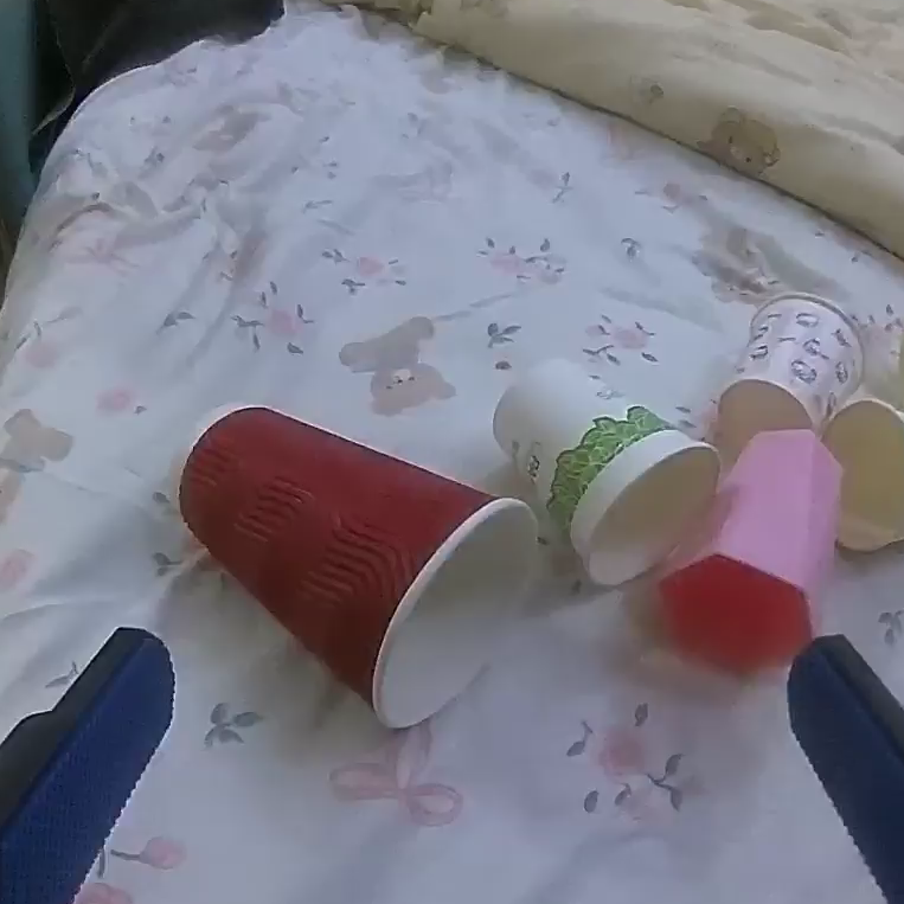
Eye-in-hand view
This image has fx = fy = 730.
Switching this landscape shot to portrait by rotating it 90 degrees to the right, is the pink cup at 741,597 below or above the red ribbed paper cup at 398,570?
A: above
B: below
B
Suppose the frame gets spun around a half turn. Would the red ribbed paper cup at 398,570 then be to the left or right of the pink cup at 741,597?
A: right
B: left
A
